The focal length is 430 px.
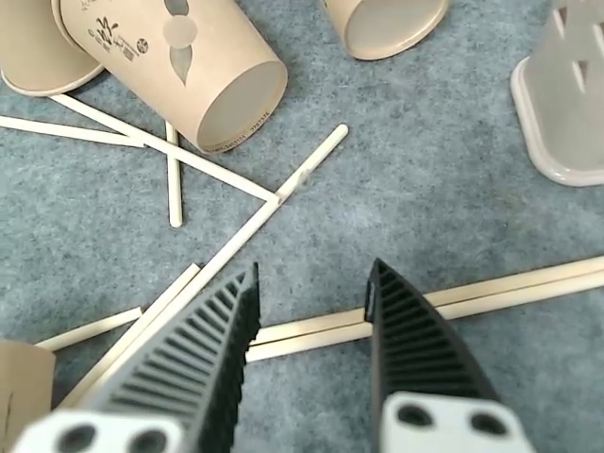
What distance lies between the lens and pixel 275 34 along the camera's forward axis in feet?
0.776

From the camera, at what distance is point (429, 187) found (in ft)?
0.624

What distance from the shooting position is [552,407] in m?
0.151

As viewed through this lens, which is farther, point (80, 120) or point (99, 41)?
point (80, 120)

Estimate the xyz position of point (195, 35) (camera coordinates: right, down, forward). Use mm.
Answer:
(-41, -75, 166)

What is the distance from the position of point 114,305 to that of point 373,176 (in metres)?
0.128

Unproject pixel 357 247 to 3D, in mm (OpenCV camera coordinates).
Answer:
(24, 9, 183)

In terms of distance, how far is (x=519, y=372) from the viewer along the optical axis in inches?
6.18

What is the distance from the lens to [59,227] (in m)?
0.205

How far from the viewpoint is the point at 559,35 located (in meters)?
0.162

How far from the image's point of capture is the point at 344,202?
0.192 metres

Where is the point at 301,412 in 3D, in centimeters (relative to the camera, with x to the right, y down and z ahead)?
(0.0, 6.9, 16.0)

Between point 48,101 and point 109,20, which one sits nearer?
point 109,20

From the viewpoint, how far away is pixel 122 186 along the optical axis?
210 mm

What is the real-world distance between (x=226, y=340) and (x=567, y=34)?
0.161 metres

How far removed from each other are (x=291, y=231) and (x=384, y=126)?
69 millimetres

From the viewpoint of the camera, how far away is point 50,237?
0.668 ft

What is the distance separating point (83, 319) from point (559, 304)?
195 mm

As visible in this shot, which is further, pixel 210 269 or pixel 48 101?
pixel 48 101

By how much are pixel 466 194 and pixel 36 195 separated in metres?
0.206

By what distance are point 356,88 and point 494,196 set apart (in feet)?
0.281
